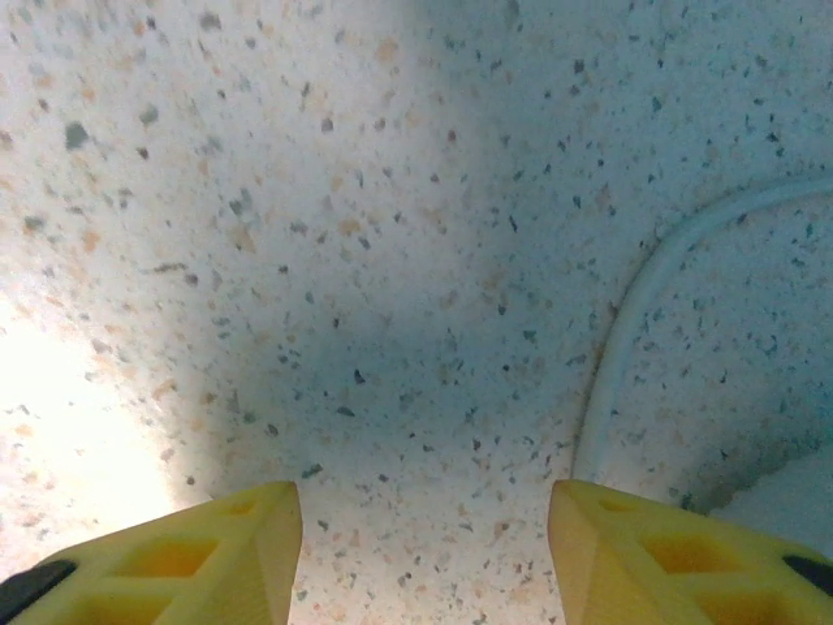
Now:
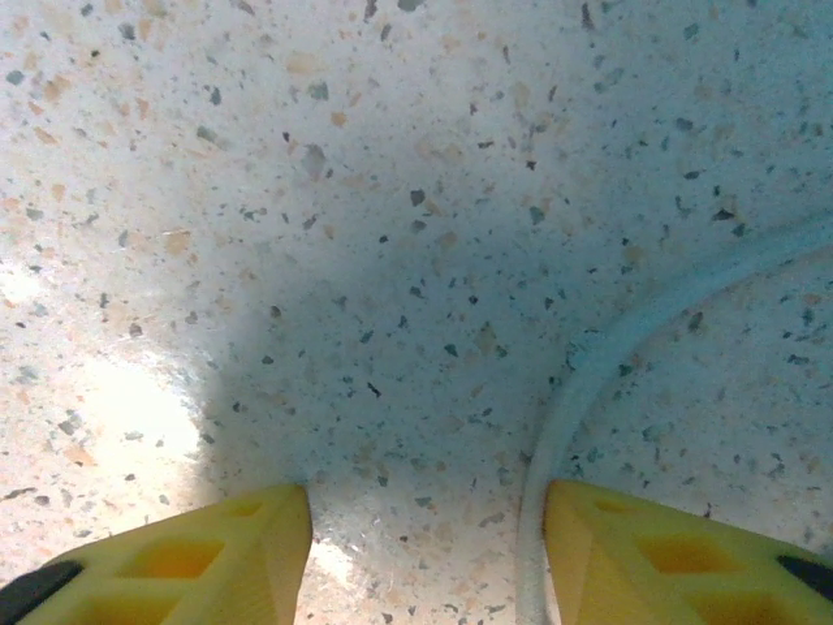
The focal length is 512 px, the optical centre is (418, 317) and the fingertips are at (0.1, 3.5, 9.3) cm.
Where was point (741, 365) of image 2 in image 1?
[765, 260]
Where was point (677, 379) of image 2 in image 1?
[723, 260]
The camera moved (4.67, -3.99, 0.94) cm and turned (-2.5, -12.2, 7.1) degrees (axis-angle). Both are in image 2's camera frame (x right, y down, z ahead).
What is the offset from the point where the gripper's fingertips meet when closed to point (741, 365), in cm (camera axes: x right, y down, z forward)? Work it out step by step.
Match in image 1: (765, 260)
Lens distortion: small
Corrected for the turn = (765, 260) rotated by (2.5, 12.2, -7.1) degrees = (944, 165)
Shift in x = 944 - 741 = 203 px
Pixels from centre = 944 - 418 = 526 px
Depth = (focal length * move right - pixels from centre * move ahead) / shift = (512 * 4.67 - 526 * 0.94) / 203 = (2391.04 - 494.44) / 203 = 1896.6 / 203 = 9.3 cm
Right of the camera = (x - centre x) * depth / focal length = (741 - 418) * 9.3 / 512 = 5.9 cm
Down from the camera = (y - centre y) * depth / focal length = (365 - 317) * 9.3 / 512 = 0.9 cm
Offset = (right, down, depth) - fingertips = (5.9, 0.9, 9.3) - (0.1, 3.5, 9.3) = (5.8, -2.6, 0.0) cm
If I closed now, would that point be between the fingertips? no
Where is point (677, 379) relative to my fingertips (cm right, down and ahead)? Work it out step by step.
Match in image 1: (723, 260)
Lens distortion: small
Corrected for the turn = (723, 260) rotated by (2.5, 12.2, -7.1) degrees = (885, 174)
Shift in x = 885 - 677 = 208 px
Pixels from centre = 885 - 418 = 467 px
Depth = (focal length * move right - pixels from centre * move ahead) / shift = (512 * 4.67 - 467 * 0.94) / 208 = (2391.04 - 438.98) / 208 = 1952.06 / 208 = 9.4 cm
Right of the camera = (x - centre x) * depth / focal length = (677 - 418) * 9.4 / 512 = 4.8 cm
Down from the camera = (y - centre y) * depth / focal length = (379 - 317) * 9.4 / 512 = 1.1 cm
Offset = (right, down, depth) - fingertips = (4.8, 1.1, 9.4) - (0.1, 3.5, 9.3) = (4.7, -2.4, 0.1) cm
If I closed now, would that point be between the fingertips? no
